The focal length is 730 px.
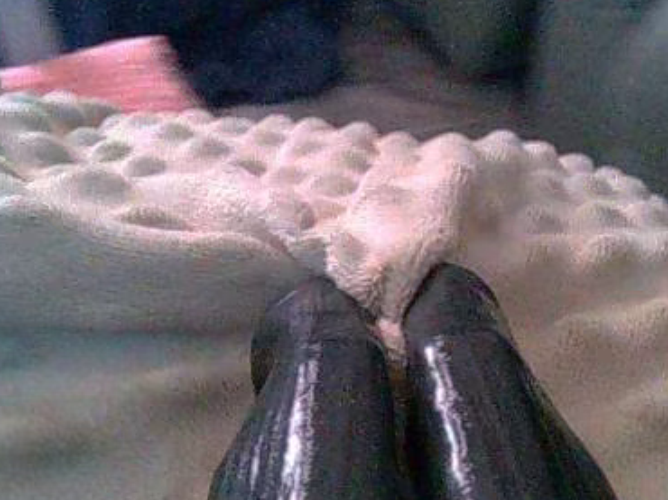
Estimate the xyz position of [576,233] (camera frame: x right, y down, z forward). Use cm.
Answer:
(4.8, -0.3, 14.5)

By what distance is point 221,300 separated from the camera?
10.3cm

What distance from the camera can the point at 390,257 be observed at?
96 mm

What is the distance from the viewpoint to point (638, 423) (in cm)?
11.0

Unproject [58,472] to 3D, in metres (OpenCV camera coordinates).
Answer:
(-0.033, 0.027, 0.087)

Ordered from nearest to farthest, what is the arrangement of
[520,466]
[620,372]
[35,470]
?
[520,466] → [35,470] → [620,372]

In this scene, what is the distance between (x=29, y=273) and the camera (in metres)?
0.096

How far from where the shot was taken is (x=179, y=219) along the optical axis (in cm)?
11.2

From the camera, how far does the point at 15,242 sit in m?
0.096

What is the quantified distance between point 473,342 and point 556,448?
0.014 m

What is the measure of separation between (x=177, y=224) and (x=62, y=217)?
18mm

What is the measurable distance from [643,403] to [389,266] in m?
0.049

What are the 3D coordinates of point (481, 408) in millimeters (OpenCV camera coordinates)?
(13, 15, 67)

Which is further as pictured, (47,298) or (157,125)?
(157,125)

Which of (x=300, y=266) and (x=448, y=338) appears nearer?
(x=448, y=338)

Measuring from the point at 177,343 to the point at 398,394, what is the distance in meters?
0.037

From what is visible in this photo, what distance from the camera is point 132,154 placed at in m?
0.150

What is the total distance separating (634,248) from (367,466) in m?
0.099

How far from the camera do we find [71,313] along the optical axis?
0.098m

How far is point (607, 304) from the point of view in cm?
13.1

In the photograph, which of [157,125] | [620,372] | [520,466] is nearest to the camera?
[520,466]

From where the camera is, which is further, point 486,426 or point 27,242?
point 27,242
